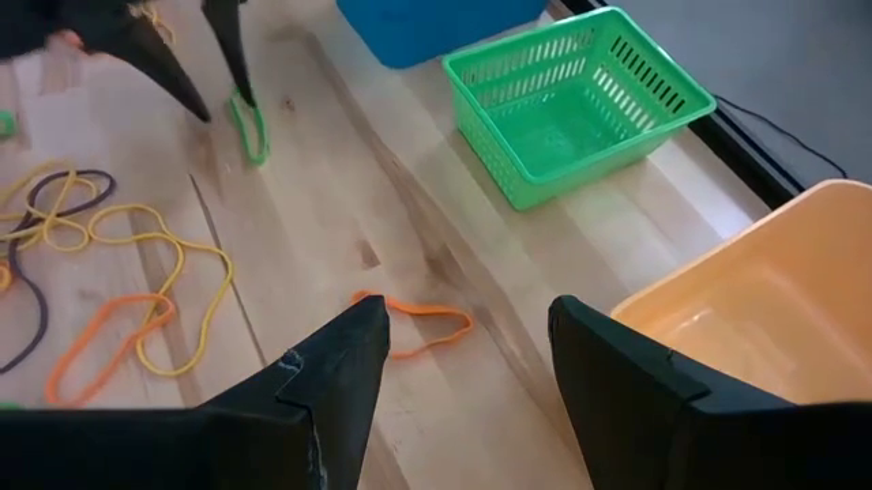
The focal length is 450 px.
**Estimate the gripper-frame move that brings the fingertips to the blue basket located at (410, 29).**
Left 28 mm, up 87 mm, forward 269 mm.

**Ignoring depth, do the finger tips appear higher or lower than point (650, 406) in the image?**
Higher.

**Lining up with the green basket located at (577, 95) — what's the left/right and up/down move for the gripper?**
Right 105 mm, up 39 mm.

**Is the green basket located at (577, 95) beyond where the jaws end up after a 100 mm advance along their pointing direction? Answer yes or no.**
Yes.

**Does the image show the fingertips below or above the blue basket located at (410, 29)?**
Below.

